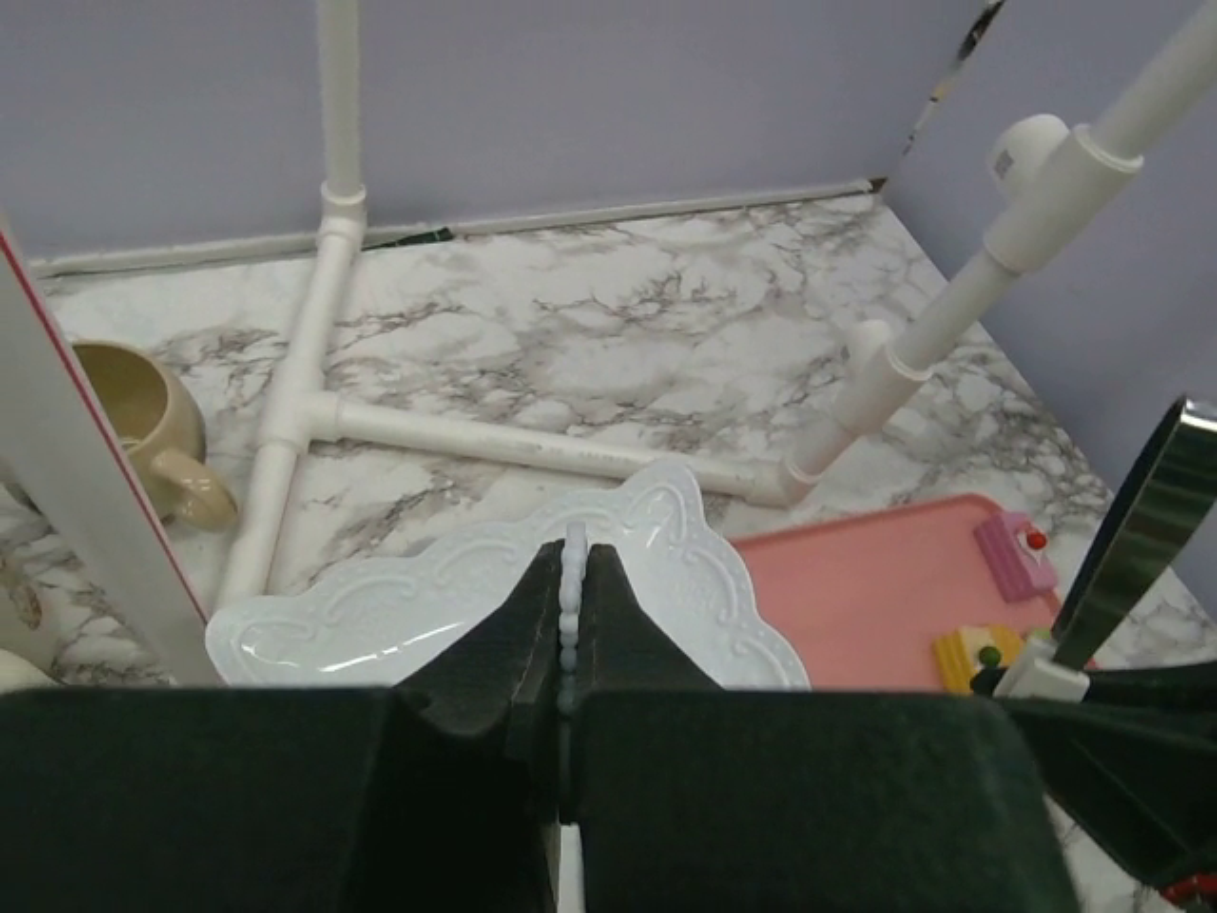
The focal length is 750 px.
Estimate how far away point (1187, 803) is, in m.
0.248
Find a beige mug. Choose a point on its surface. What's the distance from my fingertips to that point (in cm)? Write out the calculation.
Where the fingertips would meet: pixel (580, 560), depth ≈ 14.9 cm
Beige mug: pixel (154, 417), depth ≈ 43.3 cm
Forward = object depth - fingertip depth = 43.3 - 14.9 = 28.4 cm
Right of the fingertips ≈ -26.3 cm
Down from the fingertips ≈ -4.7 cm
Distance = √(forward² + right² + down²) = √(28.4² + (-26.3)² + (-4.7)²) = 39.0 cm
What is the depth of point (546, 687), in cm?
8.1
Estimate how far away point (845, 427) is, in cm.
49.5
